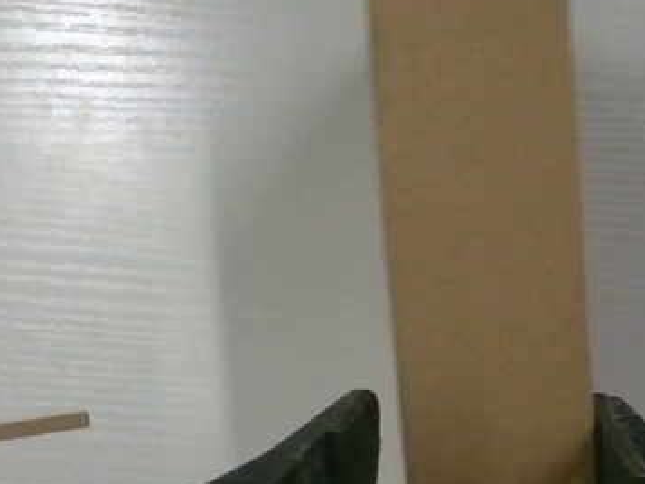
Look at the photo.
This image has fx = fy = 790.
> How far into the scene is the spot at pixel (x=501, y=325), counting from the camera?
approx. 11.9 cm
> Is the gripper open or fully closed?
Open, with its fingers apart
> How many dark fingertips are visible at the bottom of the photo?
There are two dark fingertips visible.
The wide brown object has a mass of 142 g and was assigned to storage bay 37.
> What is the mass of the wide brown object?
142 g
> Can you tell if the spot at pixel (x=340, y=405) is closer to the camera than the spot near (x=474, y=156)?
no
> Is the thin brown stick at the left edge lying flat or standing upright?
Lying flat
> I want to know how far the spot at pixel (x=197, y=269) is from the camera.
approx. 25.8 cm
